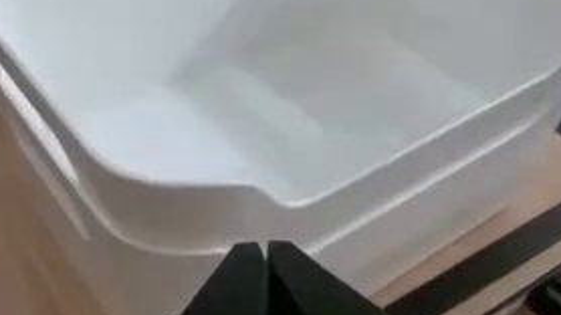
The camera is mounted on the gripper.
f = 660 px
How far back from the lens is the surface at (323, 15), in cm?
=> Maybe 35.8 centimetres.
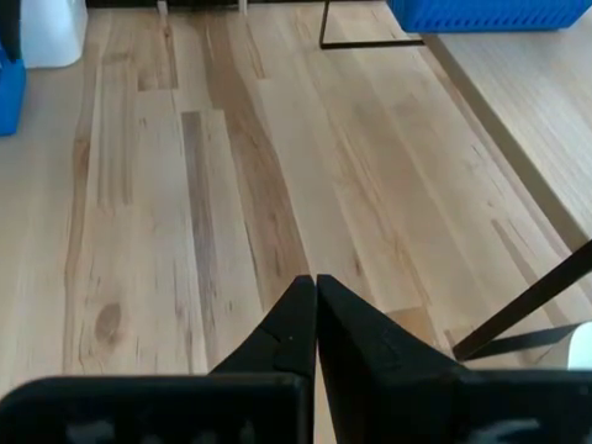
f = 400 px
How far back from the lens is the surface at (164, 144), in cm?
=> Maybe 38.9 centimetres.
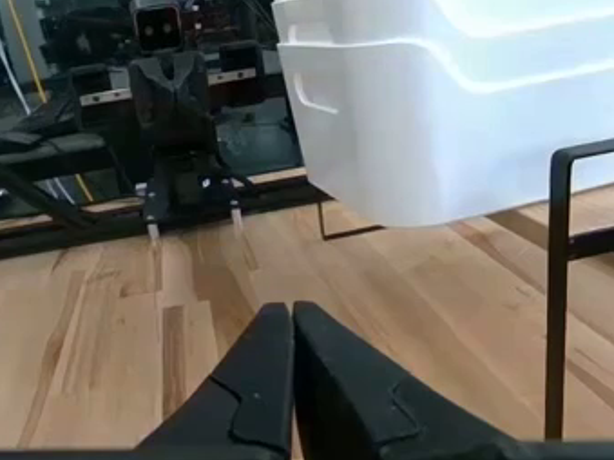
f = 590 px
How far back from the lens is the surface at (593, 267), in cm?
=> Maybe 54.2 centimetres.
